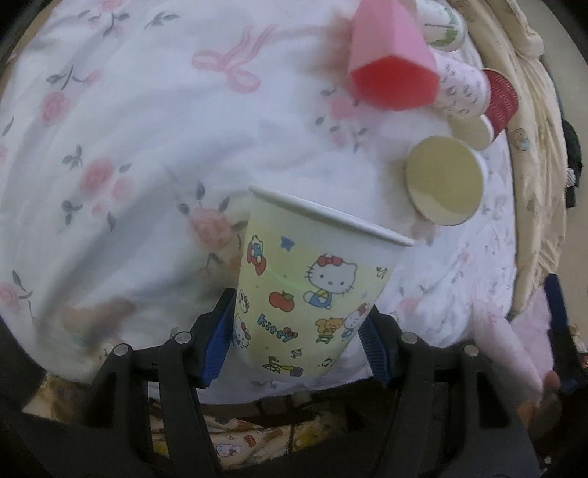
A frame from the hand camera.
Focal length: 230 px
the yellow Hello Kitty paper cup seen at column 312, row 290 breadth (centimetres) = 5.2
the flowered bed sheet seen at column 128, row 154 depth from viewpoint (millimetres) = 84
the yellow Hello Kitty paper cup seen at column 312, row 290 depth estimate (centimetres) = 6.9
